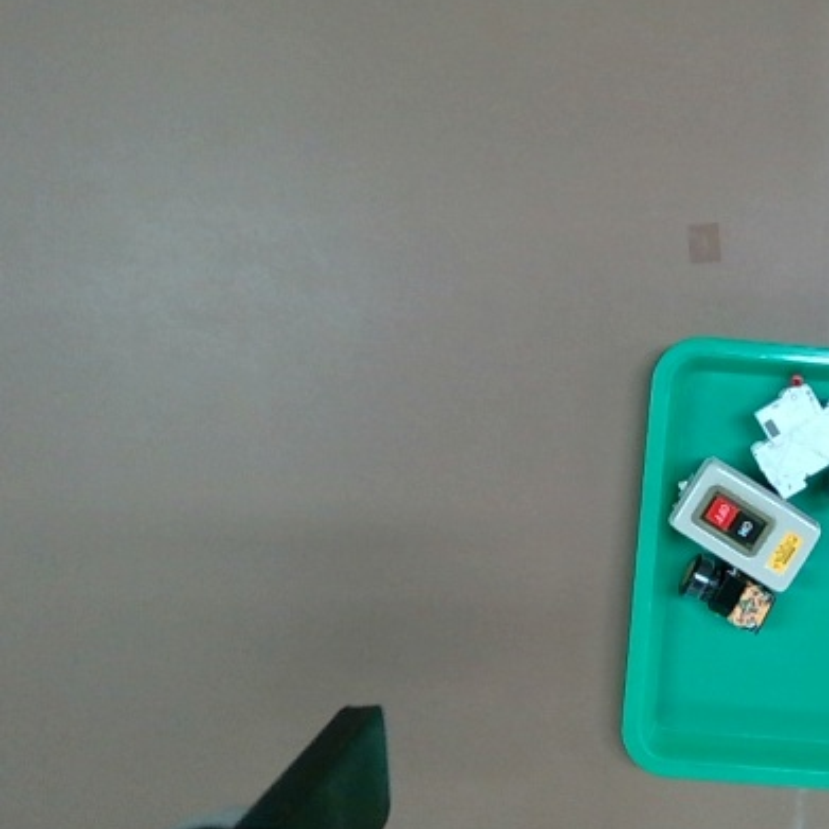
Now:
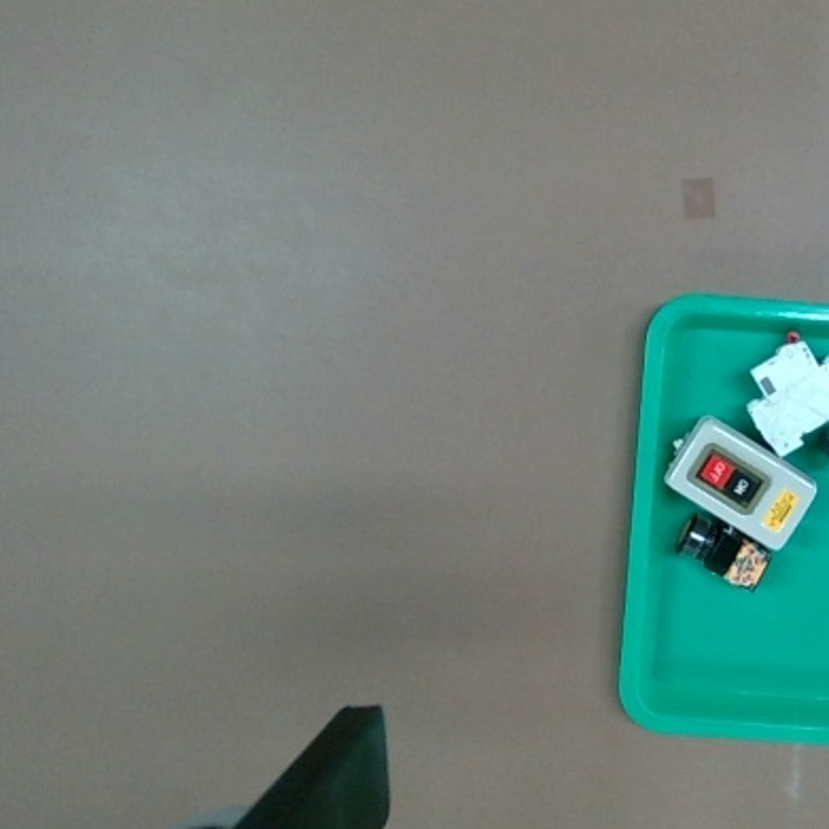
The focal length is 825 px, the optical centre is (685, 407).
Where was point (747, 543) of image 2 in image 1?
[751, 585]
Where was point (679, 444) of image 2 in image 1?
[684, 485]
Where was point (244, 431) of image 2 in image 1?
[252, 469]
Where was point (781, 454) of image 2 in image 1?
[785, 496]
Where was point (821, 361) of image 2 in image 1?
[825, 404]
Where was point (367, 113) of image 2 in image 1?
[381, 159]
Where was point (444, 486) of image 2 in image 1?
[449, 526]
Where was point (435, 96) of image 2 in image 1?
[447, 143]
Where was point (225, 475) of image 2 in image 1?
[232, 514]
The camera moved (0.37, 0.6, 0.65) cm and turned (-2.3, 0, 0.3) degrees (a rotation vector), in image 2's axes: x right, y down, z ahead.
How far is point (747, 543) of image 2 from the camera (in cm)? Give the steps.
In image 1: (751, 585)
Lens distortion: small
Corrected for the turn = (751, 585) rotated by (2.3, 0, -0.3) degrees = (751, 550)
Disparity in y = 550 − 543 = 7 px, too small to triangulate
Depth by eye ≈ 60.4 cm
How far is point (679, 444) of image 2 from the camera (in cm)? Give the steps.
In image 1: (684, 485)
Lens distortion: small
Corrected for the turn = (684, 485) rotated by (2.3, 0, -0.3) degrees = (684, 452)
Disparity in y = 452 − 444 = 8 px, too small to triangulate
Depth by eye ≈ 59.9 cm
